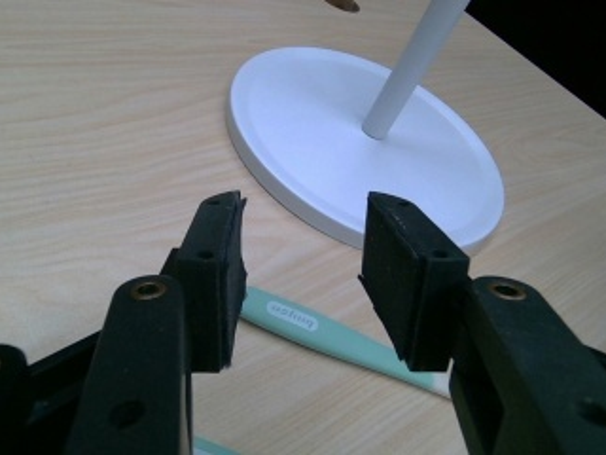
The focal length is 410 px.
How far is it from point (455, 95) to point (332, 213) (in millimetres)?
260

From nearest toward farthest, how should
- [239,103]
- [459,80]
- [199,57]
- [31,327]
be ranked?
1. [31,327]
2. [239,103]
3. [199,57]
4. [459,80]

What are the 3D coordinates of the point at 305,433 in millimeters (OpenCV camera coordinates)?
(1, 81, 163)

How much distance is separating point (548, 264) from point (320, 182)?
0.564 feet

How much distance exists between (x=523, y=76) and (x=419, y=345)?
543 mm

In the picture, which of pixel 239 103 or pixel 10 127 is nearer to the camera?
pixel 10 127

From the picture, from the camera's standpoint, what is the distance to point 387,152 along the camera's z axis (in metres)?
0.29

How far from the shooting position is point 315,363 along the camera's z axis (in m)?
0.18

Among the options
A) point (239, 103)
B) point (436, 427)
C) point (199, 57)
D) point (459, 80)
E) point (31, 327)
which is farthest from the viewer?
point (459, 80)

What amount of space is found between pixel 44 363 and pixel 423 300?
0.07 metres

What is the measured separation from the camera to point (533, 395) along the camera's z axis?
0.05 meters

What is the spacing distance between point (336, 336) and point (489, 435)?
4.67 inches

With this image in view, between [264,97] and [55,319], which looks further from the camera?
[264,97]

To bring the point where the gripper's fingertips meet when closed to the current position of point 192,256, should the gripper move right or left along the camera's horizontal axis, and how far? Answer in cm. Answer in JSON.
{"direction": "left", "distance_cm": 2.4}

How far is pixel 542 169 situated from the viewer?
1.239 feet

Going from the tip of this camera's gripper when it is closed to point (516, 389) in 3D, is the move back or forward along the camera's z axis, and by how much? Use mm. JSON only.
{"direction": "back", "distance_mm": 53}

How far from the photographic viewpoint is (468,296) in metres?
0.08

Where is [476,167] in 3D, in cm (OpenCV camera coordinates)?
(12.9, -4.5, 31.6)

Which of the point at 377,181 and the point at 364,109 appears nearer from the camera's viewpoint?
the point at 377,181

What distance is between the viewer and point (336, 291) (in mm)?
212

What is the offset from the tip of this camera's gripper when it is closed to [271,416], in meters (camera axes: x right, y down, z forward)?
(-0.016, 0.073, 0.050)

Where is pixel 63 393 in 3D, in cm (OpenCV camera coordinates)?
(-3.9, 2.7, 6.4)

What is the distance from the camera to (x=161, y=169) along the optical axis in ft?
0.73

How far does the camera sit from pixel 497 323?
0.07m

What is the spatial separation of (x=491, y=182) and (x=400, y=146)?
73mm

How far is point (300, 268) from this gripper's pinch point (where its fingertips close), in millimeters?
103

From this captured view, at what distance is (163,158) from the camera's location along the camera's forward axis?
22.8 cm
